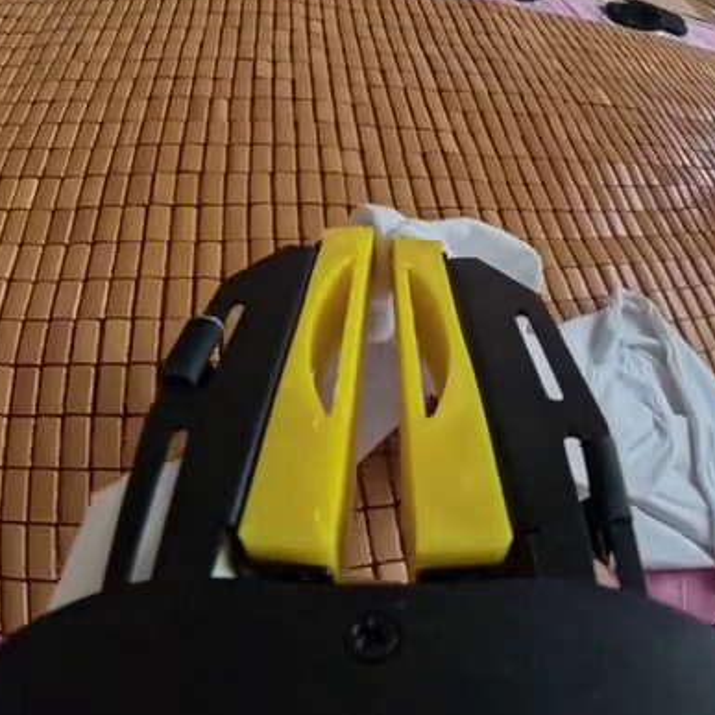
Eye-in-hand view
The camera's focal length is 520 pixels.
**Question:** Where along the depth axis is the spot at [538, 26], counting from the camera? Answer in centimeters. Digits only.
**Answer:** 81

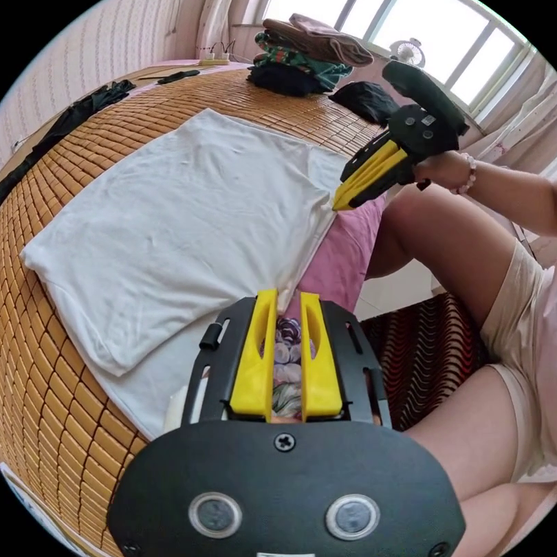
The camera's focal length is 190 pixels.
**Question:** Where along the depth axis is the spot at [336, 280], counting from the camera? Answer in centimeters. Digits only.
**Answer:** 25

